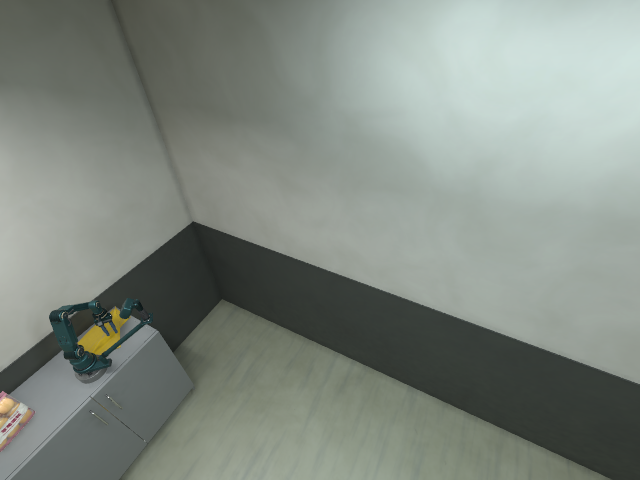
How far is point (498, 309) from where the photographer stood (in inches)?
65.06

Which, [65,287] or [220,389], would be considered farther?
[220,389]

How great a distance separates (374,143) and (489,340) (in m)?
1.292

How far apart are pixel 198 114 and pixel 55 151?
71.9cm

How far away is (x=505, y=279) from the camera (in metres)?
1.522

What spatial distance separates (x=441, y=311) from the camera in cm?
185.9

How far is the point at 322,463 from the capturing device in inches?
85.15

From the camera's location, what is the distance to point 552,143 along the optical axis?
109.9 centimetres

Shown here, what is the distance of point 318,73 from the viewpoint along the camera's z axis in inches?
52.60

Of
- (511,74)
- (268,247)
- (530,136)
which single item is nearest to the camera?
(511,74)

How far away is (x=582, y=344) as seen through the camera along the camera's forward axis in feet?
5.058

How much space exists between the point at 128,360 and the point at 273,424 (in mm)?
1131

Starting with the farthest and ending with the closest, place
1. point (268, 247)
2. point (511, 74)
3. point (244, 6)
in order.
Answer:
point (268, 247), point (244, 6), point (511, 74)

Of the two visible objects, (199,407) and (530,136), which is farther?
(199,407)

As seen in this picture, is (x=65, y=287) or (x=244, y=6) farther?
(x=65, y=287)

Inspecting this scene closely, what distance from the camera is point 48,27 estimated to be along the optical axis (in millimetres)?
1427

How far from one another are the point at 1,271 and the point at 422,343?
2351mm

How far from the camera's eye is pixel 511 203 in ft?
4.231

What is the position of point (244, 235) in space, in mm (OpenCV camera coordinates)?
(-554, -33, 2341)

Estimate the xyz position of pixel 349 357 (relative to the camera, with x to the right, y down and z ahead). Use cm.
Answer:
(25.1, 99.9, 271.1)

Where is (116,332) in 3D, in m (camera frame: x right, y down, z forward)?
(-1.218, 0.554, 1.909)

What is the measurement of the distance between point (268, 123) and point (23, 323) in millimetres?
1668

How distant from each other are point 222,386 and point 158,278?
1002mm
